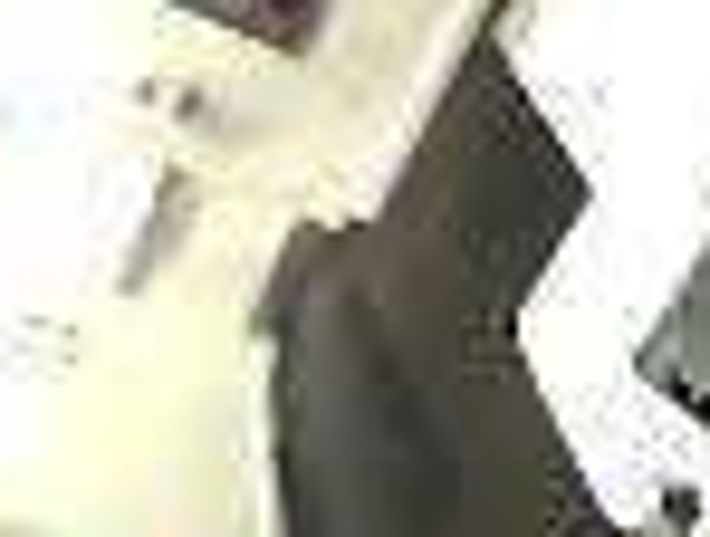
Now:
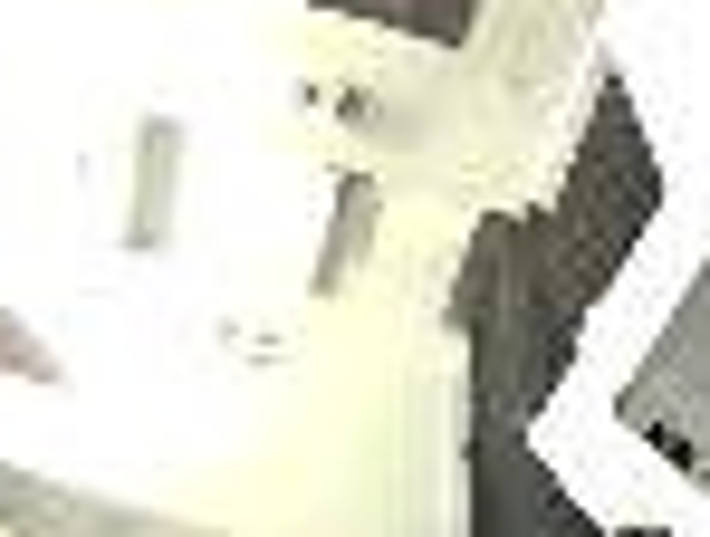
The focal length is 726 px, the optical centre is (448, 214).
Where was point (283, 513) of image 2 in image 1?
[89, 512]
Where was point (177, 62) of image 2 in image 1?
[15, 42]
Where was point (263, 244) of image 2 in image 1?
[73, 239]
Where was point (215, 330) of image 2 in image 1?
[18, 325]
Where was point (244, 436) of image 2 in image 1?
[54, 434]
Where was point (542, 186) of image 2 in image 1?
[363, 197]
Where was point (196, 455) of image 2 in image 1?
[6, 452]
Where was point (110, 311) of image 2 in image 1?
out of view
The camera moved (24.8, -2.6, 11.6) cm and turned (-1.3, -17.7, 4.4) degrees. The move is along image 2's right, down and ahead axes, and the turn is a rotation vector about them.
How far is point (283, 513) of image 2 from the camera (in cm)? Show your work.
Same point in image 1: (89, 512)
Lens distortion: too large to triangulate
Estimated depth ~ 298.4 cm
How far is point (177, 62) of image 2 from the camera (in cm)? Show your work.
Same point in image 1: (15, 42)
Lens distortion: too large to triangulate
Estimated depth ~ 321.5 cm
